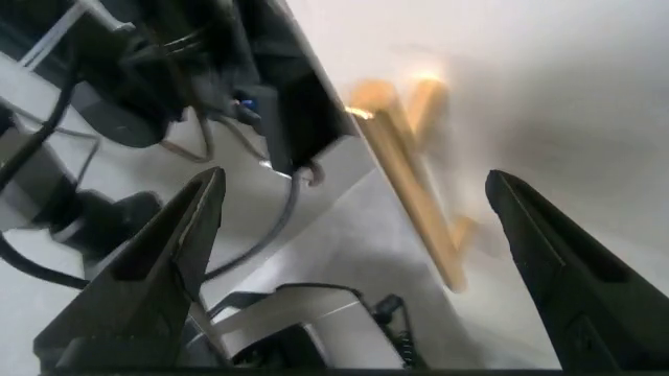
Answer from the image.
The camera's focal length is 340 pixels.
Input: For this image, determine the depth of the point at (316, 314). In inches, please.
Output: 29.1 in
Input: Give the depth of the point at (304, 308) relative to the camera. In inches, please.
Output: 29.5 in
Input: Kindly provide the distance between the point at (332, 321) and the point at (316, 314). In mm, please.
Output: 39 mm
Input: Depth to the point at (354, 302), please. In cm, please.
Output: 73.5 cm
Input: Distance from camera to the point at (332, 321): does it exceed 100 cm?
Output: nope
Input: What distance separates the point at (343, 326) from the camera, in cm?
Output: 71.5 cm
